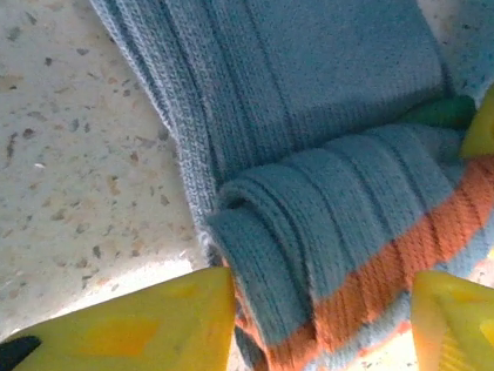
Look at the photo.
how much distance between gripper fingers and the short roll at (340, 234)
1.3 centimeters from the fingertips.
